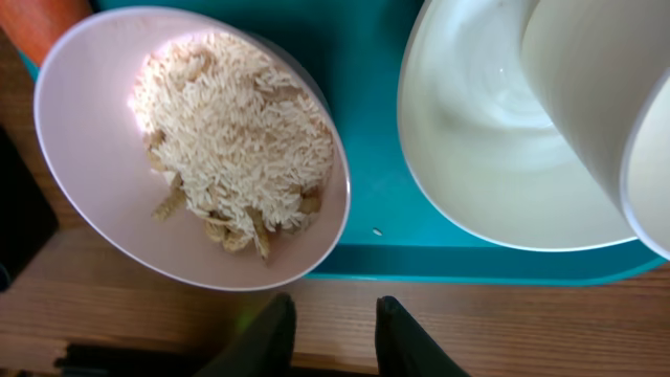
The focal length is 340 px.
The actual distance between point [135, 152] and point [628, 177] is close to 184 millimetres.
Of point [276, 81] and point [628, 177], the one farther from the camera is point [276, 81].
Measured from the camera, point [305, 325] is 254 millimetres away.
